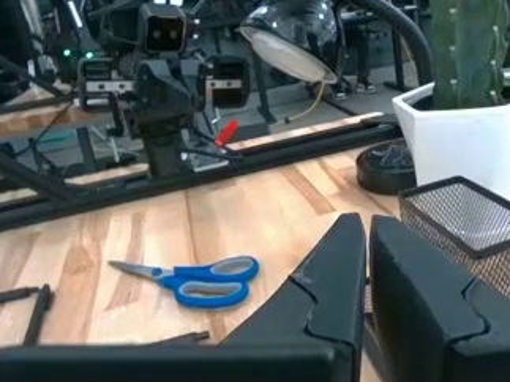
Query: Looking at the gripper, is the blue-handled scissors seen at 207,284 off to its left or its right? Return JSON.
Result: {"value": "left"}
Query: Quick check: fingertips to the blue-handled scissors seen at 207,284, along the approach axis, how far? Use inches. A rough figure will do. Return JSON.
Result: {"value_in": 12}
